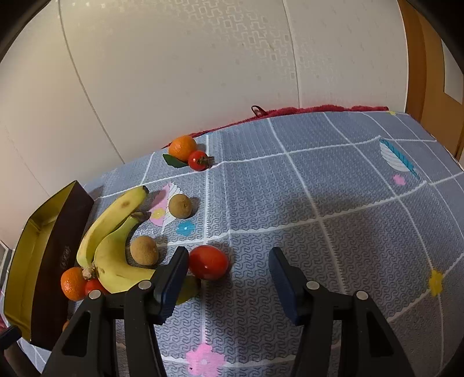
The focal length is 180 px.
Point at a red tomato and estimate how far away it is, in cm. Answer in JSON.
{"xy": [208, 262], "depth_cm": 11.9}
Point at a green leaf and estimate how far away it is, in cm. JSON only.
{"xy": [175, 161], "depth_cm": 23.5}
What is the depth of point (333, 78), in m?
0.24
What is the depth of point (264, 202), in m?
0.17
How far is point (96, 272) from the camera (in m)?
0.12
